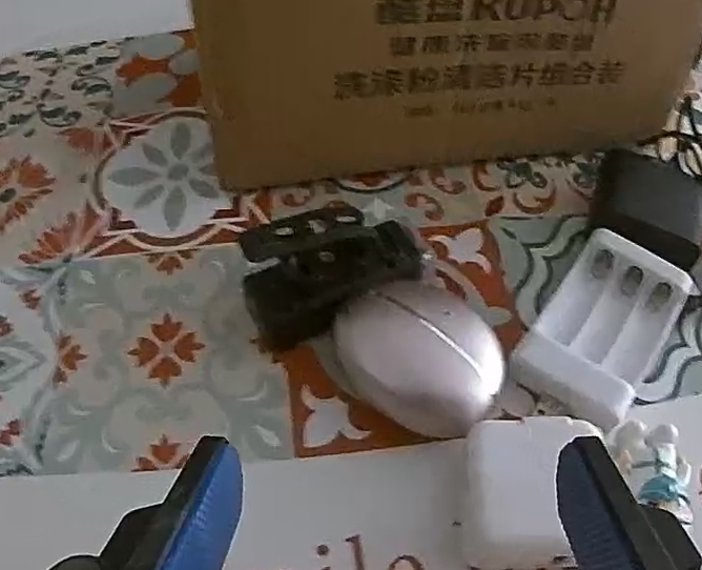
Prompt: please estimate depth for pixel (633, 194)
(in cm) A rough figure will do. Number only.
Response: 26

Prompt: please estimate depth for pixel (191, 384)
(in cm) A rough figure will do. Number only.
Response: 23

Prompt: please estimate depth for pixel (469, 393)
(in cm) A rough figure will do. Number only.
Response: 20

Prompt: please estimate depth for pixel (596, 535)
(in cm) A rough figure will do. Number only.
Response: 9

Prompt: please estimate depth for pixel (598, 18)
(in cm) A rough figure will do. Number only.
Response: 24

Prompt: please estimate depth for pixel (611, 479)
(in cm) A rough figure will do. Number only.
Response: 10

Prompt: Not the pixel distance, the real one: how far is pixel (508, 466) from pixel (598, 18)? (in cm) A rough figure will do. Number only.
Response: 18

